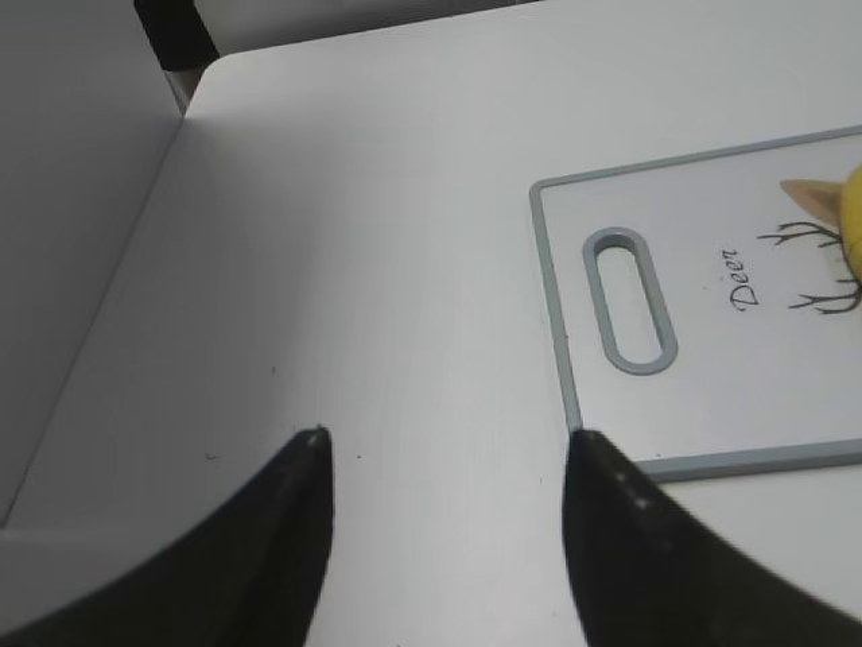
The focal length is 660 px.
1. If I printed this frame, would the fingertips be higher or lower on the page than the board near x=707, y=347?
The fingertips are lower in the frame.
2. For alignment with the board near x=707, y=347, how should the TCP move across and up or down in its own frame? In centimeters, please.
Move the gripper 14.5 cm right and 7.7 cm down.
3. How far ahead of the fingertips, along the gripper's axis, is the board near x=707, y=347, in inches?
9.1 in more.
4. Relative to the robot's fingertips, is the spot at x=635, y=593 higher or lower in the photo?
In the photo, the spot at x=635, y=593 appears lower than the robot's fingertips.
